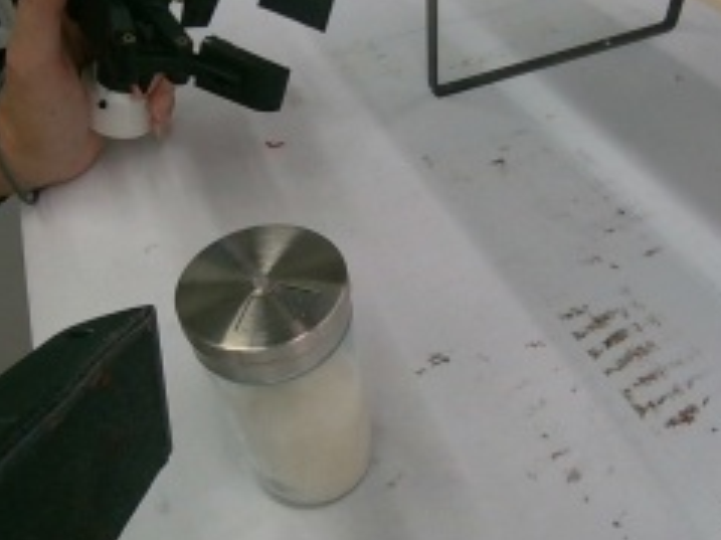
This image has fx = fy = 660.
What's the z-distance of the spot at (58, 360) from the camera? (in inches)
3.1 inches, roughly.
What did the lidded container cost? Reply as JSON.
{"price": null, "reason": "The photo doesn't show what it cost."}
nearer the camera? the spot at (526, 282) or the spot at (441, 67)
It looks like the spot at (526, 282) is nearer.
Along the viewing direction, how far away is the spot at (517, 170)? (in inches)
I'd estimate 14.8 inches.
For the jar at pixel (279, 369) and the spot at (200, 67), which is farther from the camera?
That's the spot at (200, 67).
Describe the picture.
A clear container of pale contents with a shiny metal lid stands on a stained white surface, with a hand near a black device at the upper left, a dark gripper-like piece at the lower left and a dark metal frame at the top.
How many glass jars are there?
Just one.
